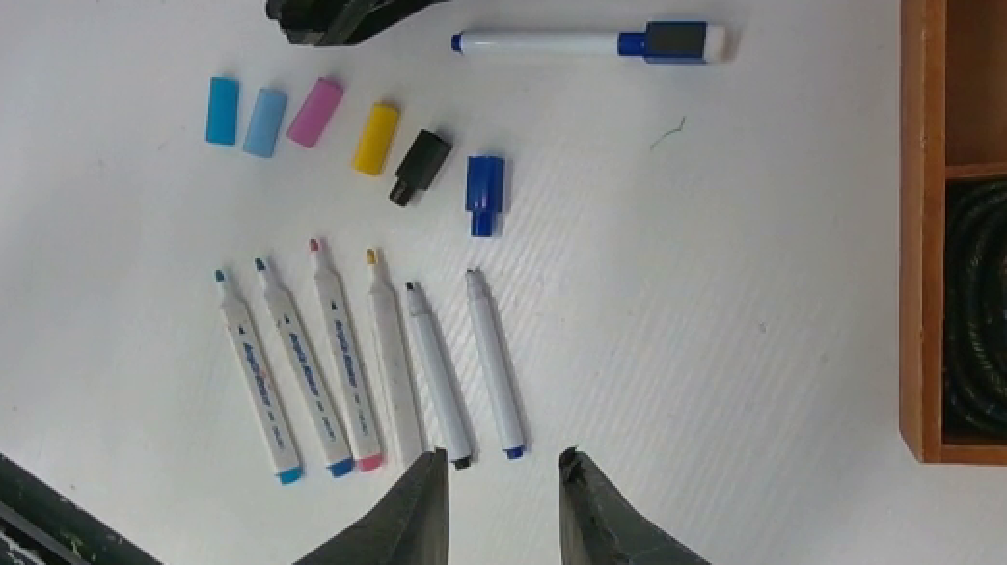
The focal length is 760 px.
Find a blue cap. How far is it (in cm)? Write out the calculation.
Location: (485, 170)
Endpoints: (486, 157), (486, 236)
Apparent size = 236 - 157 = 79 px
True size ≈ 3.2 cm
Distance from the camera = focal length · true size / apparent size = 760 · 3.2 / 79 = 30.8 cm
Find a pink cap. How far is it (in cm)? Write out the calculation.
Location: (323, 103)
Endpoints: (297, 143), (333, 82)
Apparent size = √((333 - 297)² + (143 - 82)²) = 71 px
True size ≈ 3.2 cm
Distance from the camera = focal length · true size / apparent size = 760 · 3.2 / 71 = 34.3 cm
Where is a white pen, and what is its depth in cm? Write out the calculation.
Location: (253, 365)
Endpoints: (221, 271), (292, 481)
Apparent size = √((292 - 221)² + (481 - 271)²) = 222 px
True size ≈ 10.9 cm
Distance from the camera = focal length · true size / apparent size = 760 · 10.9 / 222 = 37.3 cm
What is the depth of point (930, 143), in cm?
22.3
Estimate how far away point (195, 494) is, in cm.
40.2
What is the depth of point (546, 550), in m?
0.336
